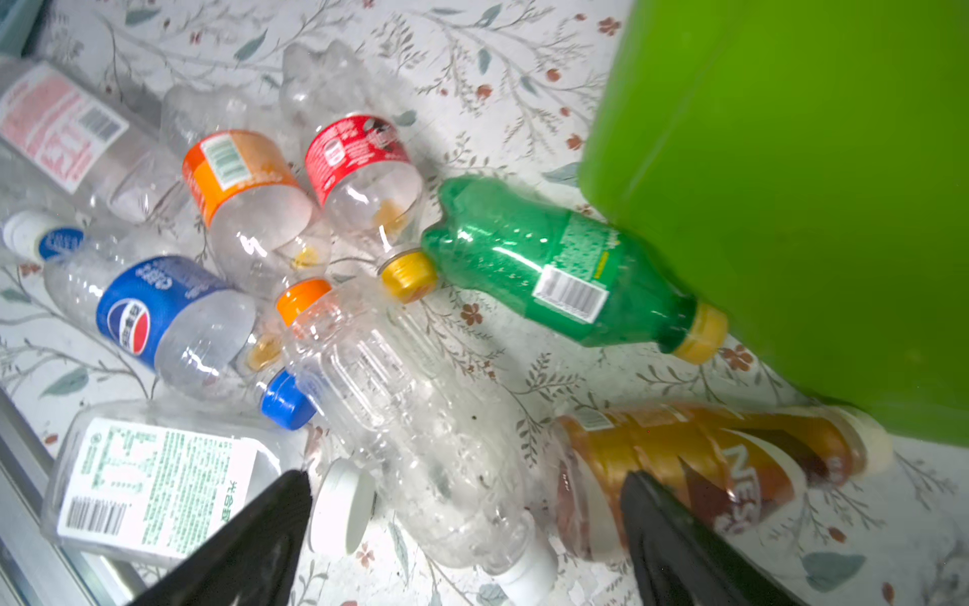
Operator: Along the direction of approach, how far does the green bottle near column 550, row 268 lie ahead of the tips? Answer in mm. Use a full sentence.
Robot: The fingertips would draw even with the green bottle near column 550, row 268 after a forward move of 89 mm.
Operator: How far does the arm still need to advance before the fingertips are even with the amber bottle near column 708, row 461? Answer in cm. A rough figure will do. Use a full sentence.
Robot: For the fingertips to be even with the amber bottle near column 708, row 461, the arm must advance 4 cm.
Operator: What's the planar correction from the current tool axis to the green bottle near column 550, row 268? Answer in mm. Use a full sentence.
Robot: In gripper coordinates, pointing the fingers straight at the green bottle near column 550, row 268 calls for a shift of 42 mm to the right and 25 mm up.
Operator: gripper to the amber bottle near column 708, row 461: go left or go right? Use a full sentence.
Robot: The amber bottle near column 708, row 461 lies to the gripper's right.
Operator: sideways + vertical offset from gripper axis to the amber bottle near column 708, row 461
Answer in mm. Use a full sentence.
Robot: Aligning the claw with the amber bottle near column 708, row 461 in the tool frame takes 103 mm to the right and 35 mm down.
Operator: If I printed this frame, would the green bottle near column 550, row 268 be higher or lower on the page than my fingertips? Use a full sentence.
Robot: The green bottle near column 550, row 268 is higher in the frame.
